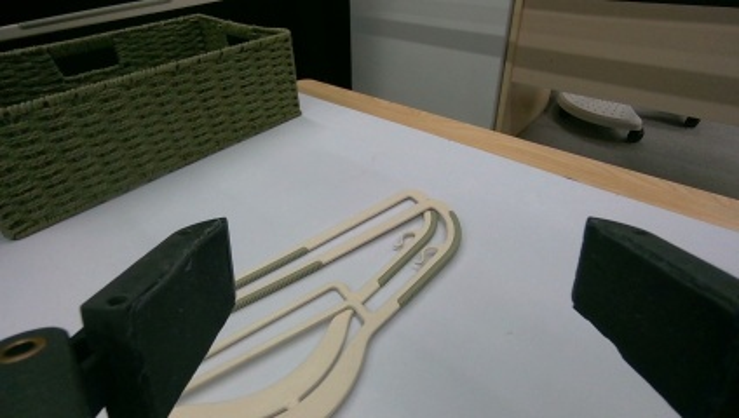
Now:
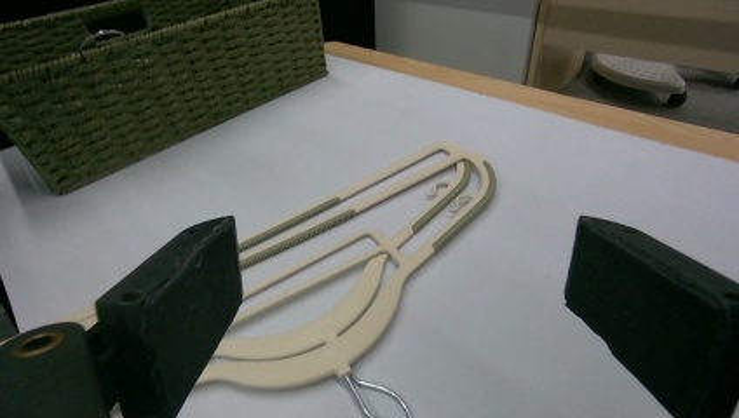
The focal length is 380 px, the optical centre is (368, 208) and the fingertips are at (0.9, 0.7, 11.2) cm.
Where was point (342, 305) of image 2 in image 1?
[306, 365]
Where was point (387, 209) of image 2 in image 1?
[354, 261]
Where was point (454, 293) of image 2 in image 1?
[418, 351]
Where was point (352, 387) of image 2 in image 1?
out of view
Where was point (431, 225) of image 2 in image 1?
[397, 278]
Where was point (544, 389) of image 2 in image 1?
out of view
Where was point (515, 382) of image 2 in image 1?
out of view
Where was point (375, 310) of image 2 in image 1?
[339, 371]
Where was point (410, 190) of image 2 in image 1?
[377, 240]
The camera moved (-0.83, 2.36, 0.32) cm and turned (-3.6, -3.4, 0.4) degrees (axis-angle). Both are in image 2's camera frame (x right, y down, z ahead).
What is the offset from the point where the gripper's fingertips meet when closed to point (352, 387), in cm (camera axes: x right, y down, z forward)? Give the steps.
In image 1: out of view, so can't triangulate
Estimated depth ≈ 21.5 cm
Right of the camera = (x - centre x) * depth / focal length = (352 - 368) * 21.5 / 380 = -0.9 cm
Down from the camera = (y - centre y) * depth / focal length = (387 - 208) * 21.5 / 380 = 10.1 cm
From the fingertips = (right, down, depth) - fingertips = (-0.9, 10.1, 21.5) - (0.9, 0.7, 11.2) = (-1.8, 9.4, 10.3) cm
Between the fingers? no
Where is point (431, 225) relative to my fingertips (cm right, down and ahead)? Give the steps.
In image 1: (397, 278)
Lens distortion: small
With the camera's turn undone = (397, 278) rotated by (3.6, 3.4, -0.4) degrees = (420, 254)
Shift in y = 254 - 225 = 29 px
Pixels from centre = 254 - 208 = 46 px
Depth = (focal length * move down - pixels from centre * move ahead) / shift = (380 * 2.36 - 46 * 0.32) / 29 = (896.8 - 14.72) / 29 = 882.08 / 29 = 30.4 cm
Right of the camera = (x - centre x) * depth / focal length = (431 - 368) * 30.4 / 380 = 5.0 cm
Down from the camera = (y - centre y) * depth / focal length = (225 - 208) * 30.4 / 380 = 1.4 cm
From the fingertips = (right, down, depth) - fingertips = (5.0, 1.4, 30.4) - (0.9, 0.7, 11.2) = (4.1, 0.7, 19.2) cm
Between the fingers? no
